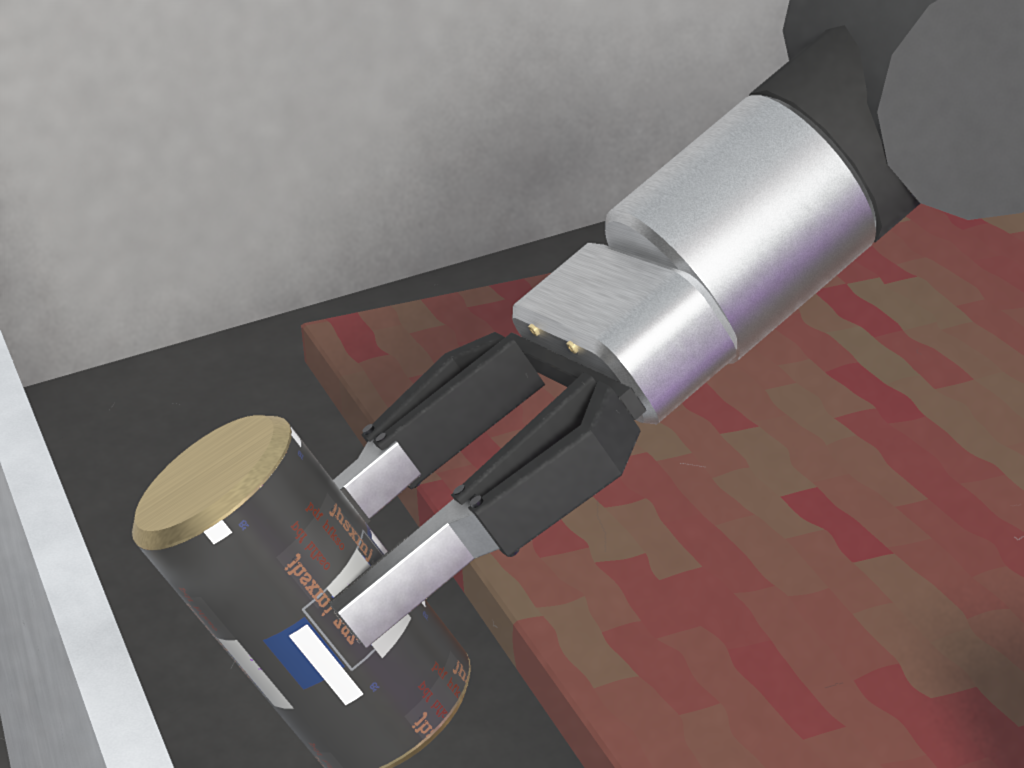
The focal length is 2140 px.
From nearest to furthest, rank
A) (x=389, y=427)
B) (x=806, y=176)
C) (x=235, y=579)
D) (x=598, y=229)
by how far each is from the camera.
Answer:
(x=235, y=579) → (x=806, y=176) → (x=389, y=427) → (x=598, y=229)

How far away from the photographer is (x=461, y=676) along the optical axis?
0.763 metres

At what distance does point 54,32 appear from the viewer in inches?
122.40

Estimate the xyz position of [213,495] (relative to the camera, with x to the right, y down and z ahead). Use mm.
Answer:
(-99, 37, 712)

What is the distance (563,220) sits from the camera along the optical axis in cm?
371.3

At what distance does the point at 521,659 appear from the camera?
106.2 cm

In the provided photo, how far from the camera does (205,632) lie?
2646mm

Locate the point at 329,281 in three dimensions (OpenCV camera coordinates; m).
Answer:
(-0.299, -0.168, 3.509)

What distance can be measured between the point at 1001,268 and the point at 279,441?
0.800m

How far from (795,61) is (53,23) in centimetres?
246.4

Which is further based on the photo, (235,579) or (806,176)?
(806,176)

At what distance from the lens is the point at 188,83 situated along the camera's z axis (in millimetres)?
3249

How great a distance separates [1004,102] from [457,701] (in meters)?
0.291

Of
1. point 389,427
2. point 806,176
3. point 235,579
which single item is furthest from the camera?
point 389,427

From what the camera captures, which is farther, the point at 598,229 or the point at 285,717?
the point at 598,229

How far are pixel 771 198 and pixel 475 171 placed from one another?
2837 mm

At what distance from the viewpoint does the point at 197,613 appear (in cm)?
73.5

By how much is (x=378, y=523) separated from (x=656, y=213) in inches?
83.63

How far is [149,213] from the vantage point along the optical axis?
329.5 cm

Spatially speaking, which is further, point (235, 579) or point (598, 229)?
point (598, 229)

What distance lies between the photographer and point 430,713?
2.460 ft

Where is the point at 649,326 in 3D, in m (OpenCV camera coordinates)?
(0.047, -0.020, 0.739)

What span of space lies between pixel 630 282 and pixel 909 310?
63.1cm
